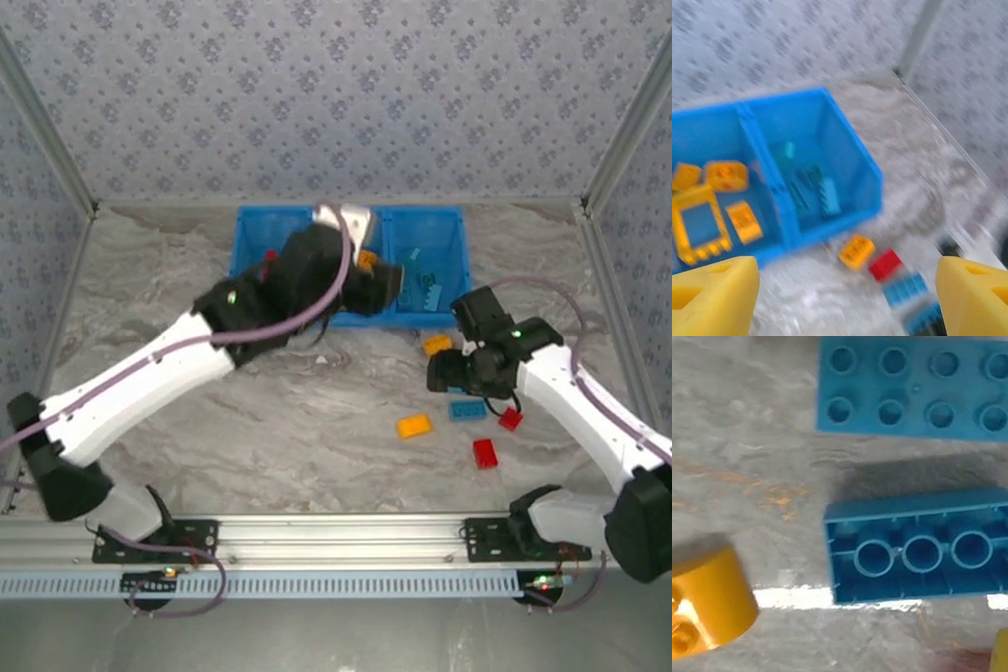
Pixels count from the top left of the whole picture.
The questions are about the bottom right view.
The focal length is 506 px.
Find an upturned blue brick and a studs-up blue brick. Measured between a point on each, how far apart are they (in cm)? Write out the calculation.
Upturned blue brick: at (925, 547), depth ≈ 17.3 cm
Studs-up blue brick: at (918, 388), depth ≈ 15.9 cm
Difference across the image ≈ 5.3 cm
Depth difference = 17.3 - 15.9 = 1.4 cm
Total distance = √(difference across the image² + depth difference²) = √(5.3² + 1.4²) = 5.5 cm
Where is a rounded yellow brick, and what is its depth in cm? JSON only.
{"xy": [677, 609], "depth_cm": 18.7}
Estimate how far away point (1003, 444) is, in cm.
17.8
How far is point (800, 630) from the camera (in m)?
0.20
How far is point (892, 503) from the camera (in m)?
0.18
